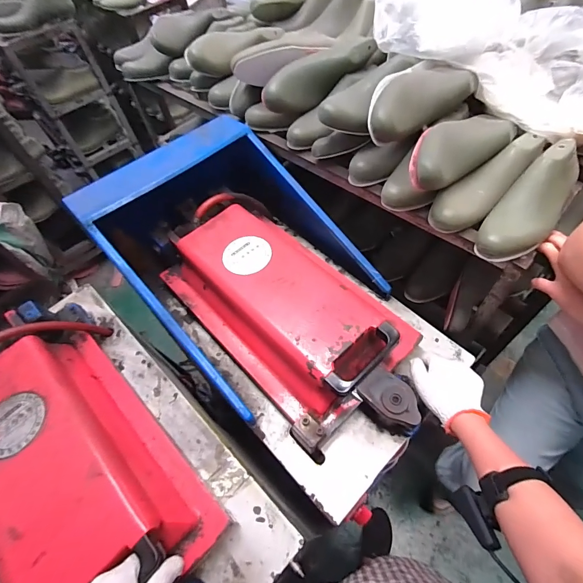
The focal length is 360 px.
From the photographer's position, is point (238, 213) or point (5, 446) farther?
point (238, 213)

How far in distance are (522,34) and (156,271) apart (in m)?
0.884

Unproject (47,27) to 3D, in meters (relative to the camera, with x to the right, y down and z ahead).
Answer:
(-0.844, -0.918, 1.287)

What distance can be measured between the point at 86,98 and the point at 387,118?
4.494 feet

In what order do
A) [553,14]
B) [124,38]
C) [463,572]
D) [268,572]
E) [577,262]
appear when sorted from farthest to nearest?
[124,38] → [463,572] → [553,14] → [268,572] → [577,262]

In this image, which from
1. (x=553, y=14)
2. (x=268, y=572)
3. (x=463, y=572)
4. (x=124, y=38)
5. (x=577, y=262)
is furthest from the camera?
(x=124, y=38)

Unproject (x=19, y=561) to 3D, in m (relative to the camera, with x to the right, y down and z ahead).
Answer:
(-0.356, 0.356, 0.487)

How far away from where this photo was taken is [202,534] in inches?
21.31

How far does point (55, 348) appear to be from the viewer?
2.346 ft

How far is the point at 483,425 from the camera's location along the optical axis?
0.498 metres

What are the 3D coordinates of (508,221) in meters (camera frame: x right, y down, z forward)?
(0.338, -0.108, 0.540)

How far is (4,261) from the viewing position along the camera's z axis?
1.467m

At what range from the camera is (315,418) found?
613 millimetres

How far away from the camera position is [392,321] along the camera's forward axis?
691 millimetres

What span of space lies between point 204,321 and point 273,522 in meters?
0.381

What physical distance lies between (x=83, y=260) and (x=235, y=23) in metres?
1.615

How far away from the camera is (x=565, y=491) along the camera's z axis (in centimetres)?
81.4

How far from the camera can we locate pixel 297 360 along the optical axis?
0.592 m

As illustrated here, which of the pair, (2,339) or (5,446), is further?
(2,339)

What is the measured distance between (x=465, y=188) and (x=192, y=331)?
1.979 ft

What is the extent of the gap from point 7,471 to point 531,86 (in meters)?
1.071

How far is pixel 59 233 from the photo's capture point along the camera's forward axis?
6.181 ft
